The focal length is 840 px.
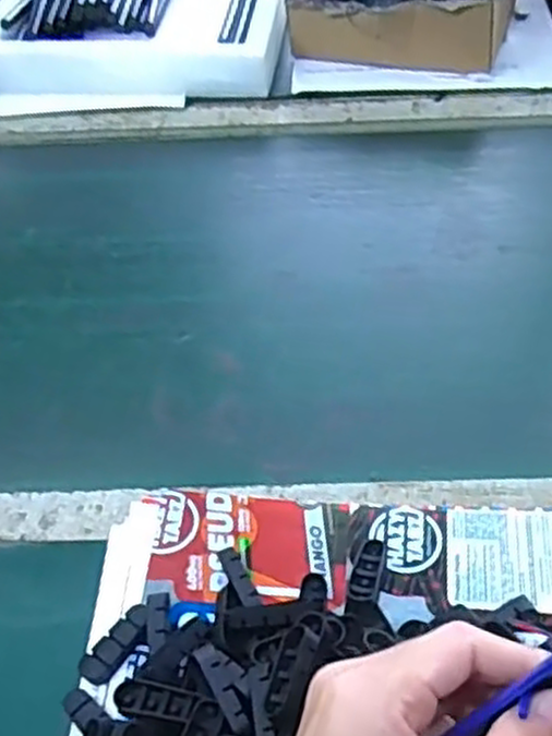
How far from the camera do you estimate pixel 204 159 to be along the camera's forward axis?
816 millimetres

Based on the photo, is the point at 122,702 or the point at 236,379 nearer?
the point at 122,702

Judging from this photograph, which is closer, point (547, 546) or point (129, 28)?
point (547, 546)

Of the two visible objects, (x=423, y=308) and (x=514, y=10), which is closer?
(x=423, y=308)

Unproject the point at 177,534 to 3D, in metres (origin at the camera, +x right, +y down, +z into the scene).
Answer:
(-0.059, 0.100, 0.500)

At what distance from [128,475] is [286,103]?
0.444 meters

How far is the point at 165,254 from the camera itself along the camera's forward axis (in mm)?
721

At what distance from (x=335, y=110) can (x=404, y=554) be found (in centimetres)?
49.9

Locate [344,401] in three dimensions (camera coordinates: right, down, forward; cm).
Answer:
(4.8, 2.4, 59.1)

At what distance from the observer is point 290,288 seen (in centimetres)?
67.7

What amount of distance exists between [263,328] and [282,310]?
2.6 centimetres

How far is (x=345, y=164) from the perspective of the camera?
0.789 meters

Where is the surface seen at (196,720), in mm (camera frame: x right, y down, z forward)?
(-37, 166, 385)

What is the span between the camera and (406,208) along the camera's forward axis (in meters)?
0.740

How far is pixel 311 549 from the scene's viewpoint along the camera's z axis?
19.31 inches

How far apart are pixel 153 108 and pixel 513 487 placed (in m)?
0.535

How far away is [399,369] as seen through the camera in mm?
607

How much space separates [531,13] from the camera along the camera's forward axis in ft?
3.016

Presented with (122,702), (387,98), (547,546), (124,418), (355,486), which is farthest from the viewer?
(387,98)

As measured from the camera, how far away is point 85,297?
0.681m

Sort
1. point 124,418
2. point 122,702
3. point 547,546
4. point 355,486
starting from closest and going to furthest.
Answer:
point 122,702
point 547,546
point 355,486
point 124,418

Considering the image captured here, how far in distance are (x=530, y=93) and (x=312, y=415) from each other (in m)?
0.441

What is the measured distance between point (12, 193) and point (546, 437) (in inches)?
21.05
